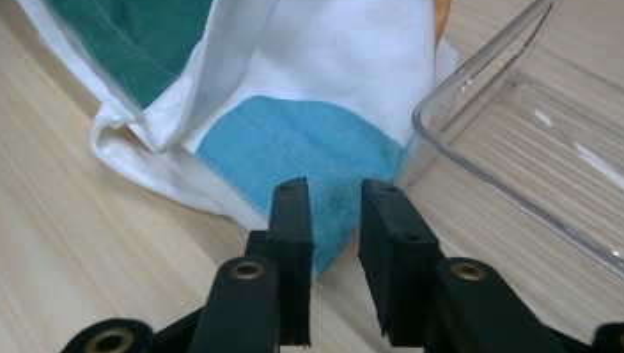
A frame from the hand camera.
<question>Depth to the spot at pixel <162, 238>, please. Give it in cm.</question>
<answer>Depth: 17.7 cm.</answer>
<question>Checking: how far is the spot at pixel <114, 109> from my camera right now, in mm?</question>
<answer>About 192 mm.</answer>
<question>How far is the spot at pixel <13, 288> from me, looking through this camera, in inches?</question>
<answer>I'd estimate 6.4 in.</answer>
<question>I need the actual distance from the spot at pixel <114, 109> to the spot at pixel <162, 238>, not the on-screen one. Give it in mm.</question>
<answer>It's about 72 mm.</answer>
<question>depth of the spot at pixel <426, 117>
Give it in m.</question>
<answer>It's 0.131 m away.</answer>
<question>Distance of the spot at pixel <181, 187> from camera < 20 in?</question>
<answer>yep</answer>
